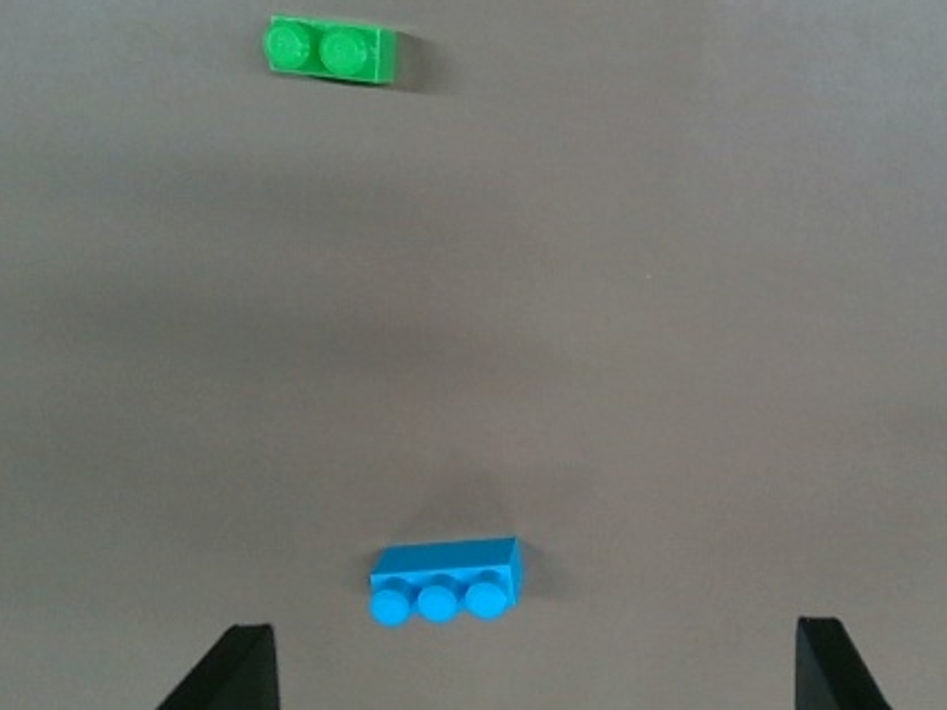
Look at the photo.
Question: Which way is the green brick at (301, 46) from the fingertips, left or right, and how far?
Answer: 0.154 m to the left

Question: Quick check: fingertips to the green brick at (301, 46), along the approach axis, how far?
Answer: 0.338 m

Question: In the eye-in-hand camera, how far vertically is the green brick at (301, 46) from the gripper's approach line?
Answer: 0.178 m up

